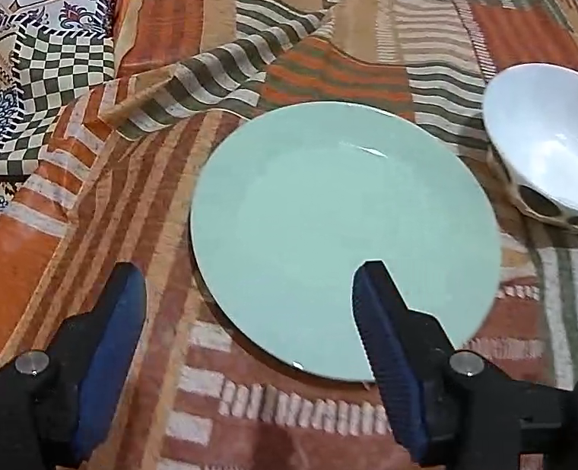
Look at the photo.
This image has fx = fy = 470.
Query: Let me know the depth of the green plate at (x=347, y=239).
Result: Maybe 10.5 inches.
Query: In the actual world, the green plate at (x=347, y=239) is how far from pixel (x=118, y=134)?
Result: The distance is about 7.3 inches.
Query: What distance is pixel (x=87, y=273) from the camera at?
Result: The camera is 10.0 inches from pixel (x=87, y=273).
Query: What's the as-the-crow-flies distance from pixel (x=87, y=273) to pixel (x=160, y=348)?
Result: ~2.8 inches
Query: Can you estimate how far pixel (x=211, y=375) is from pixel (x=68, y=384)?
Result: They're about 5.9 inches apart.
